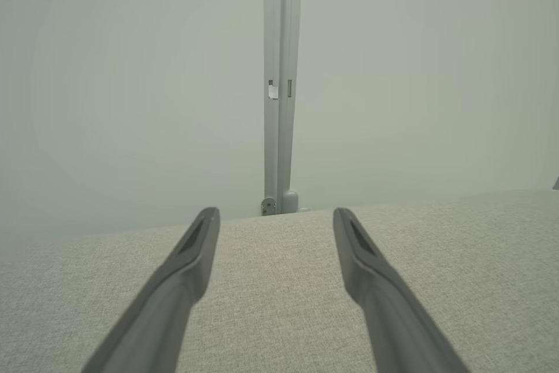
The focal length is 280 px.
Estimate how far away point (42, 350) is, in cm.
19.2
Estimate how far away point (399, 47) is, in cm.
60.2
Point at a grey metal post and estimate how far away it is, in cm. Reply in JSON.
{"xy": [278, 105], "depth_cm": 60.1}
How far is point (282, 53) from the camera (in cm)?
56.0
